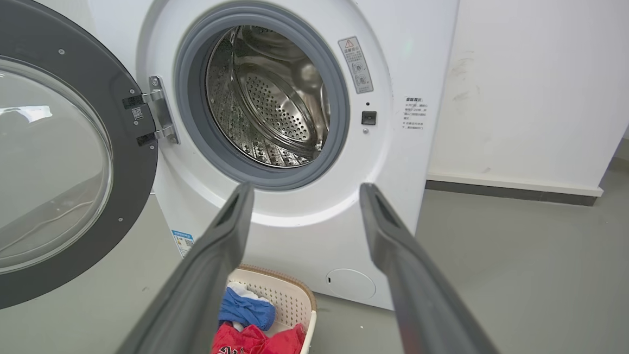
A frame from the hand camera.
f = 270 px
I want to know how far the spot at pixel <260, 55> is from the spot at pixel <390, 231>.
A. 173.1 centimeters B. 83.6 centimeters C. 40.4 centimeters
B
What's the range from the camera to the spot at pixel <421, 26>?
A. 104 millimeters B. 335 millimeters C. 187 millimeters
B
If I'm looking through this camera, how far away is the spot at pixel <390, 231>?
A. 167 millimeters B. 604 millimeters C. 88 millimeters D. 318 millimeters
C
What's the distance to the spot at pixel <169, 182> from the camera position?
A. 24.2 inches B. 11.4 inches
A
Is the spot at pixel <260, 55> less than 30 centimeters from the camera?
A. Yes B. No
B
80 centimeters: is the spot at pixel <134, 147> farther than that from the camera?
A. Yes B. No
B
